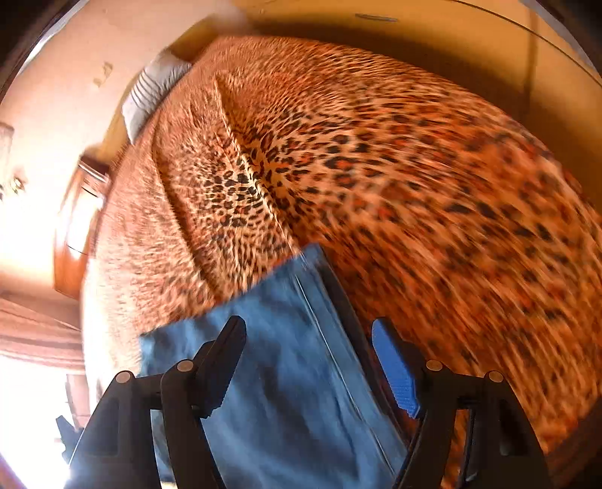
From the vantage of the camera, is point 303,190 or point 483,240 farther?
point 303,190

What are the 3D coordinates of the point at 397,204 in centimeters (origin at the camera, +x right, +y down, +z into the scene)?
(7.1, -4.1, 16.5)

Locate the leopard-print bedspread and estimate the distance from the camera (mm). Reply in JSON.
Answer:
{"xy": [414, 169], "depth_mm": 162}

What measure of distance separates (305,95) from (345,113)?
80mm

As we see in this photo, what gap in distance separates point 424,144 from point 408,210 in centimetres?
6.5

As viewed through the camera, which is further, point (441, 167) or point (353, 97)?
point (353, 97)

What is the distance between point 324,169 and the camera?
20.5cm

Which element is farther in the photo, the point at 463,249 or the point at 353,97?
the point at 353,97

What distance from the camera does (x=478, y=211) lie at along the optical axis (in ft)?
0.429

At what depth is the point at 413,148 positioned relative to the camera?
16.5 centimetres

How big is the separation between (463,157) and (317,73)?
0.759ft

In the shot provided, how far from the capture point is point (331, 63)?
0.789 ft

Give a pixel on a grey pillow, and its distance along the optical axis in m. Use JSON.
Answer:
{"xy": [158, 90], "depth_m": 0.700}

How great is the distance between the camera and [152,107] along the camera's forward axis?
2.442 feet

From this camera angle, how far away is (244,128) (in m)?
0.287

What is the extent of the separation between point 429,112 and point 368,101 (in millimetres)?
67

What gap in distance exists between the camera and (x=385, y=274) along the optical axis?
161mm

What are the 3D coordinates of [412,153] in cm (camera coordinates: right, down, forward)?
(9.1, -8.7, 16.5)

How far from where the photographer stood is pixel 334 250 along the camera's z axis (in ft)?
0.603
